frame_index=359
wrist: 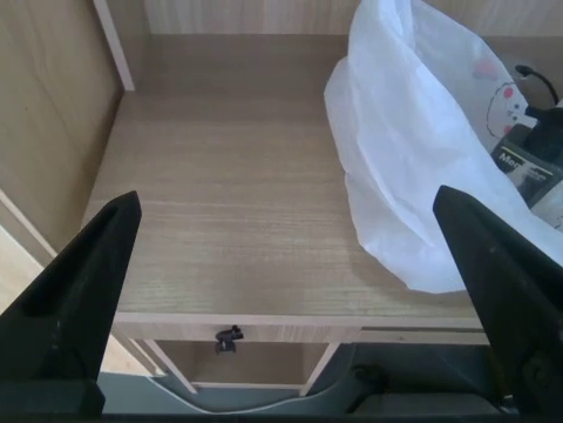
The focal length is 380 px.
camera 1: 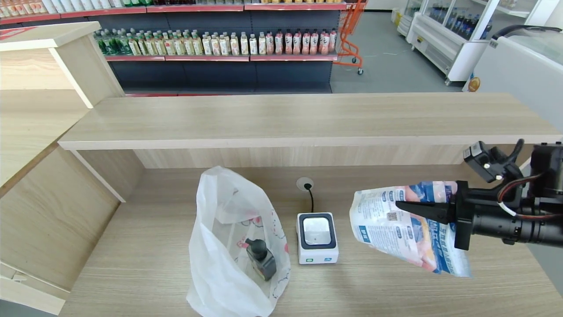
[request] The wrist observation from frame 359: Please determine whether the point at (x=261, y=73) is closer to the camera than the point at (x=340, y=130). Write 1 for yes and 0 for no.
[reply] 0
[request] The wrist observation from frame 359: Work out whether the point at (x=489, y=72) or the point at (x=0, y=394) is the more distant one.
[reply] point at (x=489, y=72)
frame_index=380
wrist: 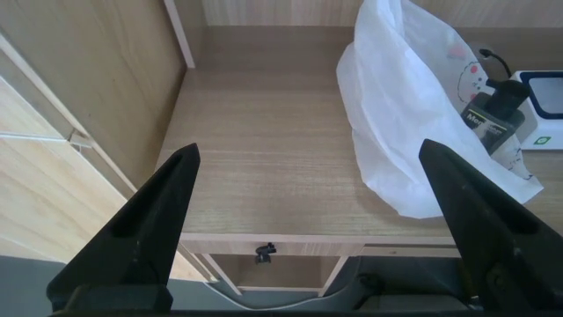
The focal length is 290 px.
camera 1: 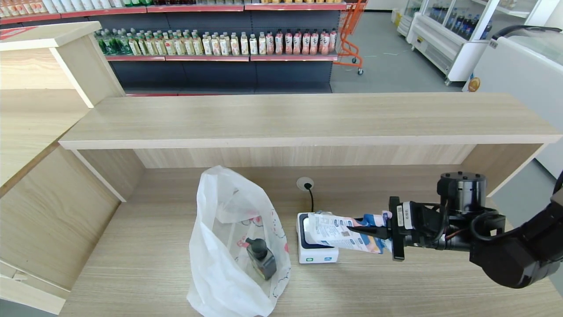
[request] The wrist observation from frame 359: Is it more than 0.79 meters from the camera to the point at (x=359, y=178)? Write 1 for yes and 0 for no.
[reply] 0
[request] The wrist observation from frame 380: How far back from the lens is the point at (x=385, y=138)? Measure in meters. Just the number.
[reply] 0.368
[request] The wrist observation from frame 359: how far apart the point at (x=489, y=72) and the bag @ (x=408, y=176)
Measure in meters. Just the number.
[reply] 0.211
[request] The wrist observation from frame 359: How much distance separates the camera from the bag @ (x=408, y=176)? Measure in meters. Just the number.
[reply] 0.370
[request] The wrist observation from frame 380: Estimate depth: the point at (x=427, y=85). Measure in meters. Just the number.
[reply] 0.336
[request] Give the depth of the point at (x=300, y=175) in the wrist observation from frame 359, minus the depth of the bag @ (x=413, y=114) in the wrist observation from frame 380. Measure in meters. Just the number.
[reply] 0.120
